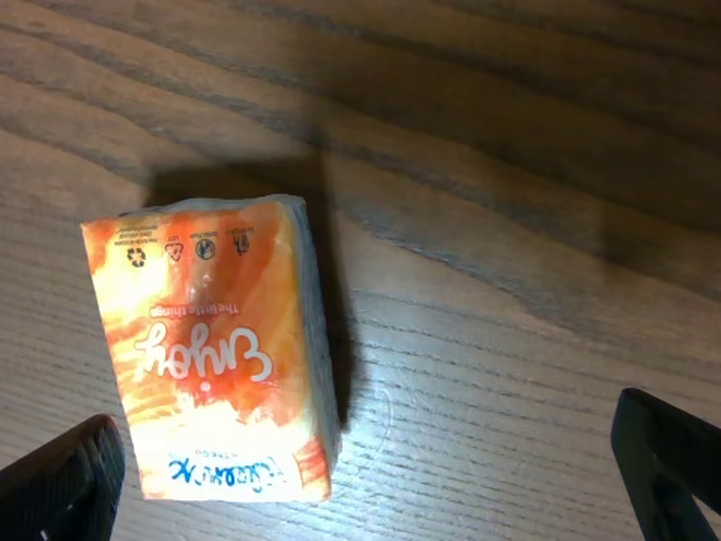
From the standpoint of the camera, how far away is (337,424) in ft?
0.438

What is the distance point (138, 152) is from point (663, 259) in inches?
5.44

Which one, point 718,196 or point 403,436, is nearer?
point 718,196

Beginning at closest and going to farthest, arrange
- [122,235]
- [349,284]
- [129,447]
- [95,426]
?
[95,426], [122,235], [349,284], [129,447]

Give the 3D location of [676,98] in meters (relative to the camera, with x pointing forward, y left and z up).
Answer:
(0.111, -0.072, 0.039)

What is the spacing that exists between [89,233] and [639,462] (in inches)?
4.76

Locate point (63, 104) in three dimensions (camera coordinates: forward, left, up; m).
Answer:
(0.130, 0.081, 0.045)

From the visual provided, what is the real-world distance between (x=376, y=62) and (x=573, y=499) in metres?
0.131

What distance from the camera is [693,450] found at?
71 mm

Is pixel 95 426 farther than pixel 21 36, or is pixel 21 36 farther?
pixel 21 36

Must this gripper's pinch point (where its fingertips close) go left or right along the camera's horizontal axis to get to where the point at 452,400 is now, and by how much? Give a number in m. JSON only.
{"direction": "right", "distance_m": 0.027}

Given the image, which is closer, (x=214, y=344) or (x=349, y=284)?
(x=214, y=344)

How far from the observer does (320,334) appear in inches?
4.95

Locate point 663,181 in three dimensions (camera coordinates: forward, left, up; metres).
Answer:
(0.116, -0.072, 0.021)

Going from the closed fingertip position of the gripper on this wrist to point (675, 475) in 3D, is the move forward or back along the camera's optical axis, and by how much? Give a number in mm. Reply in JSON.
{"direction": "back", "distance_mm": 22}

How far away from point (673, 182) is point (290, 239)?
0.091m

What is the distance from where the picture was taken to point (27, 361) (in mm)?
153

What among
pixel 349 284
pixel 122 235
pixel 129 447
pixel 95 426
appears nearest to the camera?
pixel 95 426

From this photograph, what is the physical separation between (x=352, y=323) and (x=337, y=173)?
0.134 feet

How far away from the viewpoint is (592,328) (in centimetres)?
12.6

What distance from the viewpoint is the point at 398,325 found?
133mm

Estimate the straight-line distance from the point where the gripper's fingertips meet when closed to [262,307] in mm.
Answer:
35

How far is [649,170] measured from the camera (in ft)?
0.379

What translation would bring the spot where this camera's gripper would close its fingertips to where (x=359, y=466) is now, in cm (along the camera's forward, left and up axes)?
(5.1, -0.1, -2.4)

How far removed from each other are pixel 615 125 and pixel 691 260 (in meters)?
0.038

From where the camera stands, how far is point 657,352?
0.412 ft

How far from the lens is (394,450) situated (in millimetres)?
143
